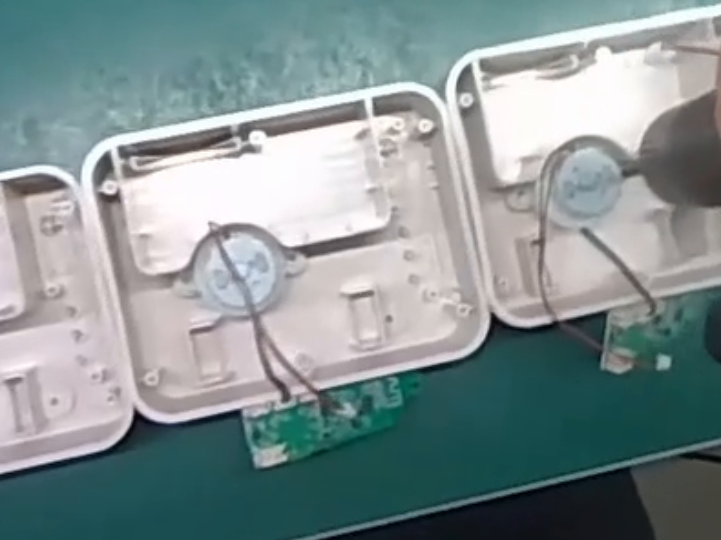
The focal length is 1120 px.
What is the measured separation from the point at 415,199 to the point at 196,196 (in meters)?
0.082

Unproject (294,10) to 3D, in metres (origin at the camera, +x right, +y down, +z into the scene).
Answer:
(-0.025, -0.100, 0.431)

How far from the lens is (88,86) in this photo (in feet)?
1.402

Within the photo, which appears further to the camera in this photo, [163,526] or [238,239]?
[163,526]

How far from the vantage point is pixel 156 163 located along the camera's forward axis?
408mm

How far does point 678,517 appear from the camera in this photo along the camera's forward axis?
121.3cm

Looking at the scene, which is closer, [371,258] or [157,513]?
[371,258]

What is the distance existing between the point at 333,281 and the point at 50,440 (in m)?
0.118

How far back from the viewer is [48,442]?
1.354 feet

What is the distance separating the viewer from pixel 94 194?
0.383m

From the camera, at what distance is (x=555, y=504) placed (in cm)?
51.6

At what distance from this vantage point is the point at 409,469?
20.13 inches

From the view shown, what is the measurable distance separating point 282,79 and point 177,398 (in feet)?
0.413

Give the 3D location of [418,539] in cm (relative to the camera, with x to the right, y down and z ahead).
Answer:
(2.7, 12.5, 52.2)

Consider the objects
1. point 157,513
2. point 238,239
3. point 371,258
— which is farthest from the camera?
point 157,513

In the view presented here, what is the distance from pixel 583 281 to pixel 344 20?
13.7 centimetres

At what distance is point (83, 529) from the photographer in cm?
45.6

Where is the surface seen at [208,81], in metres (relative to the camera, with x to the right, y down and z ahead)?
(-0.057, -0.071, 0.425)

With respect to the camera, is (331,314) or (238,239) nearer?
(238,239)

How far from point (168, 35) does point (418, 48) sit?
95 mm

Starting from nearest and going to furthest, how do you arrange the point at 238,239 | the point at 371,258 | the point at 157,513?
the point at 238,239
the point at 371,258
the point at 157,513

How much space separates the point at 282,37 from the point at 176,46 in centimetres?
4.0

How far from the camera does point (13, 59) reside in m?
0.426
